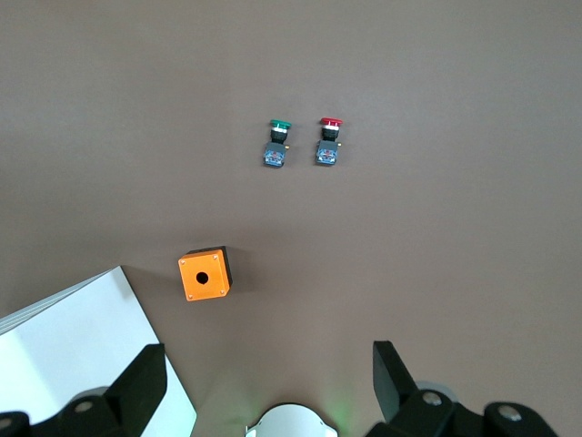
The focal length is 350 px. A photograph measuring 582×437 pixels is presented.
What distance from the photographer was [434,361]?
699 millimetres

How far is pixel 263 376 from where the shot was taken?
71.3cm

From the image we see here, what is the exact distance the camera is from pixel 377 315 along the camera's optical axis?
685 mm

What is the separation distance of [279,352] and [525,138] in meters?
0.61

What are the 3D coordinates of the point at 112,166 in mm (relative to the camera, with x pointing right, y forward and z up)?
(-335, 648, 100)

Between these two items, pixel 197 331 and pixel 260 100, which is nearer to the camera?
pixel 260 100

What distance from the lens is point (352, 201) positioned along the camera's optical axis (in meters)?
0.65

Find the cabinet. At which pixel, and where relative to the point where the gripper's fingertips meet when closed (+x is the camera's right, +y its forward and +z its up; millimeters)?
(73, 364), offset (-285, 306, -135)

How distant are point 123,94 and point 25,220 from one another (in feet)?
1.02

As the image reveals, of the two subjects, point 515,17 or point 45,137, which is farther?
point 45,137

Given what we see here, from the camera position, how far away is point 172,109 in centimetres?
62.9

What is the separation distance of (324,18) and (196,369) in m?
0.70

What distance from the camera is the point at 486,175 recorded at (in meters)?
0.63

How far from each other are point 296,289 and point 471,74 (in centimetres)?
49.6

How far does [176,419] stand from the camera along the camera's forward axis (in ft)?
2.12

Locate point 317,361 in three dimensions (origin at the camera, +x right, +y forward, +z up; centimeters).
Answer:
(5.0, 70.5, -28.5)

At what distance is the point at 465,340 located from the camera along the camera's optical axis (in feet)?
2.26

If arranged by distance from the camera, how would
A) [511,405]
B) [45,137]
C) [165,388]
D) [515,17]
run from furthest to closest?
1. [45,137]
2. [515,17]
3. [165,388]
4. [511,405]
